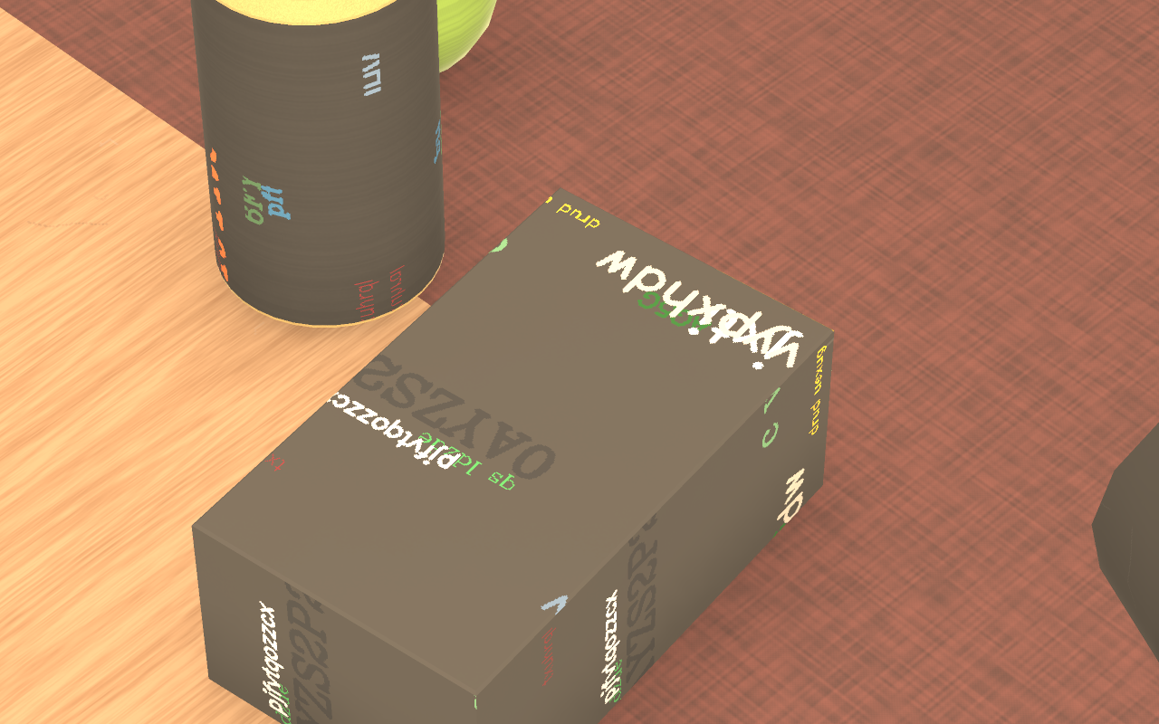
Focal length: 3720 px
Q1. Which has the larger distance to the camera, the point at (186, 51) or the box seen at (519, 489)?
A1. the point at (186, 51)

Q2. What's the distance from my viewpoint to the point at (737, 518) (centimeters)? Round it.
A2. 97 cm

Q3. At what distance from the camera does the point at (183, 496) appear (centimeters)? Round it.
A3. 101 cm

